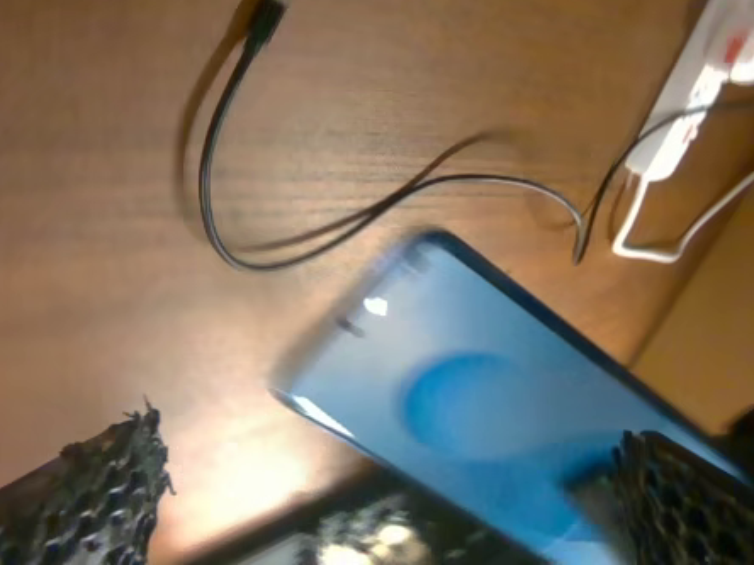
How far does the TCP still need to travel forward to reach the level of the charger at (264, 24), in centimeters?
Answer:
The charger at (264, 24) is 18.0 cm ahead.
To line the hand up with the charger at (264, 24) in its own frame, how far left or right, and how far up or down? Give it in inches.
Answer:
The gripper should go 2.3 in left and 2.4 in up.
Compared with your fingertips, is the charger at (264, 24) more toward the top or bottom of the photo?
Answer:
The charger at (264, 24) is closer to the top edge than the fingertips.
